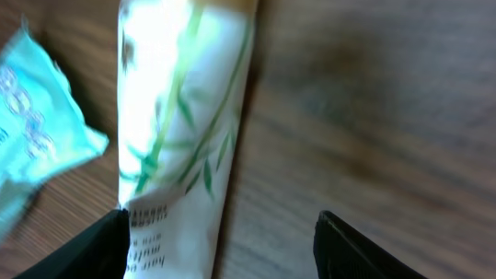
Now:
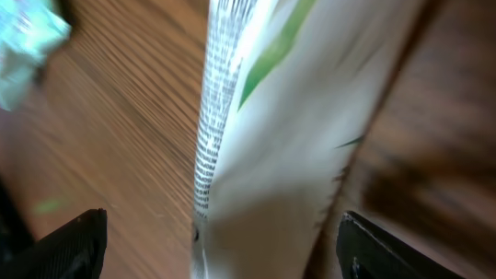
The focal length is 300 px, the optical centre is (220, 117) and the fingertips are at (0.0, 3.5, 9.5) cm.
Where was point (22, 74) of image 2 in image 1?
[12, 207]
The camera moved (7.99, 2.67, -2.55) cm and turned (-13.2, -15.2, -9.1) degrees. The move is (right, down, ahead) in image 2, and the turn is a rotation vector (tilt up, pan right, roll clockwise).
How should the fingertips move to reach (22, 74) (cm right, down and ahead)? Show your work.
In image 1: (12, 207)
Lens distortion: small
With the camera's turn undone = (12, 207) rotated by (13.2, 15.2, 9.1) degrees = (113, 106)
Parallax in x = 113 - 22 = 91 px
Pixels from centre = 113 - 220 = -107 px
Depth = (focal length * move right - pixels from centre * move ahead) / parallax = (300 * 7.99 - (-107) * (-2.55)) / 91 = (2397 - 272.85) / 91 = 2124.15 / 91 = 23.3 cm
Right of the camera: about -15.6 cm
Down from the camera: about -3.4 cm
Offset = (right, down, depth) - fingertips = (-15.6, -3.4, 23.3) - (0.0, 3.5, 9.5) = (-15.6, -6.9, 13.8) cm
Between the fingers? no
